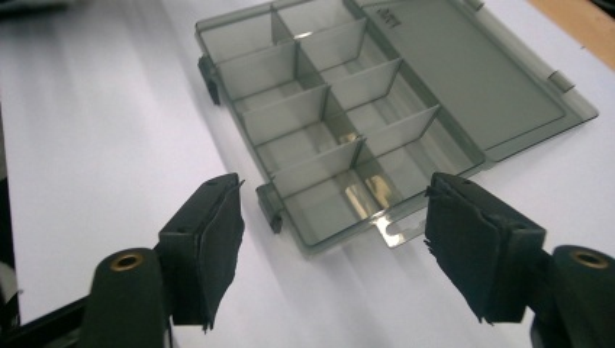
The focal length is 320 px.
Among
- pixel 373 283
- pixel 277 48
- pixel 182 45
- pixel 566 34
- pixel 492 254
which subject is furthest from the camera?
pixel 566 34

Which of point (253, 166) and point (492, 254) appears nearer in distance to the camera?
point (492, 254)

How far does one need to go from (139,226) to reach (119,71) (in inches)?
5.75

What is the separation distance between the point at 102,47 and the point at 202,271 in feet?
0.989

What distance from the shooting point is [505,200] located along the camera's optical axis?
234mm

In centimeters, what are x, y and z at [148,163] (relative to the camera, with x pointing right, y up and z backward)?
(-11.8, 0.8, -23.5)

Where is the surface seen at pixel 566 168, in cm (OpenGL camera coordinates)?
(20.5, 0.4, -24.7)

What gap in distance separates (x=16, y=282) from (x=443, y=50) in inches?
14.98

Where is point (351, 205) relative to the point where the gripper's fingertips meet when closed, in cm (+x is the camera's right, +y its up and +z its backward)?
(2.3, -1.6, -11.3)

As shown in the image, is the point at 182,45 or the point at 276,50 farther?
the point at 182,45

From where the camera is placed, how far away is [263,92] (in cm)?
26.7

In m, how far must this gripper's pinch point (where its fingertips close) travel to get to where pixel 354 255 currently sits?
0.113

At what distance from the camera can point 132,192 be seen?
8.86 inches

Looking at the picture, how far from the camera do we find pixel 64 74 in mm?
268

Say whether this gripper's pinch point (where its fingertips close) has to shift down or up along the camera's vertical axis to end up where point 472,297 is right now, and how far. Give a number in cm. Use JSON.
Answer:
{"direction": "down", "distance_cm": 2.4}

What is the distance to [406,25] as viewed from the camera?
0.312 metres

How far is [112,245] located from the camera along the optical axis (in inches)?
8.19

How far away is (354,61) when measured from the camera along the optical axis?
28.7cm

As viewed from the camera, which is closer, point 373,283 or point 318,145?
point 373,283

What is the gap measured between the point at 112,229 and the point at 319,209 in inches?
5.59

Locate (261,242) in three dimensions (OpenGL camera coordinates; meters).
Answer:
(-0.030, -0.047, -0.213)

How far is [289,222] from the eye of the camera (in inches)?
6.93

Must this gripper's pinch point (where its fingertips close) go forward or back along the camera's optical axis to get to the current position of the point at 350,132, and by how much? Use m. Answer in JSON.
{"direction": "forward", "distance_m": 0.102}

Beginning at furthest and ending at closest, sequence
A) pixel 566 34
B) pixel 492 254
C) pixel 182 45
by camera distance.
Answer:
pixel 566 34
pixel 182 45
pixel 492 254

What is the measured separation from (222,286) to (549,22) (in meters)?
0.408

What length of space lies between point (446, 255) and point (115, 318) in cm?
8.1

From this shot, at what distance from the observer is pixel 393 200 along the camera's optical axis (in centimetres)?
22.7
